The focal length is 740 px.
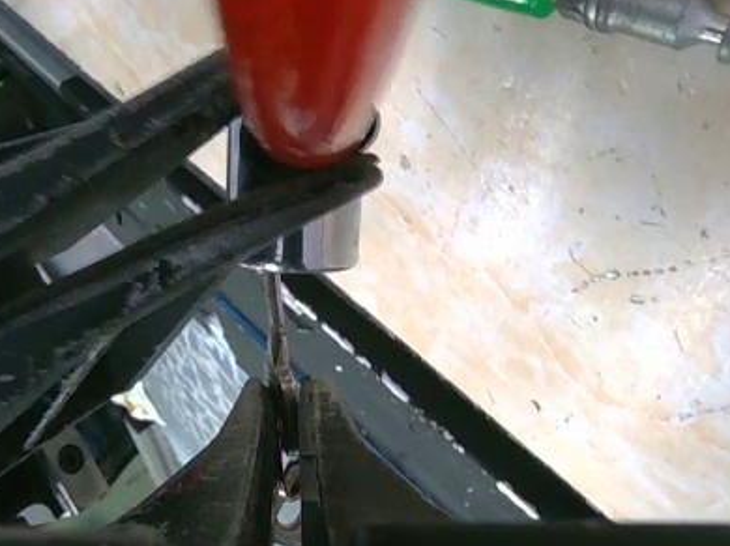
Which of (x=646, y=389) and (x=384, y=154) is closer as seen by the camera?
(x=646, y=389)

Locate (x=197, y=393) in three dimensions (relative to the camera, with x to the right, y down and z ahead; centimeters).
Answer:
(-13.1, 9.4, 56.5)

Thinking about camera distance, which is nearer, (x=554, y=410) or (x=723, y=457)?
(x=723, y=457)

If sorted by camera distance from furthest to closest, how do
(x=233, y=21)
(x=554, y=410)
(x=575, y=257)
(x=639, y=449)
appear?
(x=554, y=410)
(x=639, y=449)
(x=575, y=257)
(x=233, y=21)

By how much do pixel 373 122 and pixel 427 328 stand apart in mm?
167

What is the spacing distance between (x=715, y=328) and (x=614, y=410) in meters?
0.050

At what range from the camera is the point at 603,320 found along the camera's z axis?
0.186m

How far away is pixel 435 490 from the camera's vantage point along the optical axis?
32.8 cm

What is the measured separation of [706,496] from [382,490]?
0.143 meters

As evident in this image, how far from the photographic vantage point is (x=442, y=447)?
297 mm

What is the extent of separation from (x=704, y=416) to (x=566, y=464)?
67 millimetres

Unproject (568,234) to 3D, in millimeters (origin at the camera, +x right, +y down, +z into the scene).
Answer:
(48, -9, 179)

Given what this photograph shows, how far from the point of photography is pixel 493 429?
26.9 centimetres

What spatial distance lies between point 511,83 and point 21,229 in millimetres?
115

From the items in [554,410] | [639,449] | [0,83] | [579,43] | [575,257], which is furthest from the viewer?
[0,83]

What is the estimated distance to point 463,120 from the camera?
0.602 feet

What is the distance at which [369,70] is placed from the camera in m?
0.078

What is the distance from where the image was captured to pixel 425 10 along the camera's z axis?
0.172m

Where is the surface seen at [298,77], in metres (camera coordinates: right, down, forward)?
(-0.007, -0.020, 0.075)

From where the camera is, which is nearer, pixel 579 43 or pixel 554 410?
pixel 579 43

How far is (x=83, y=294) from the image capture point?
0.086m

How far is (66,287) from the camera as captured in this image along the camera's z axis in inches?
3.39

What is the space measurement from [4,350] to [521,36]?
11.9 cm
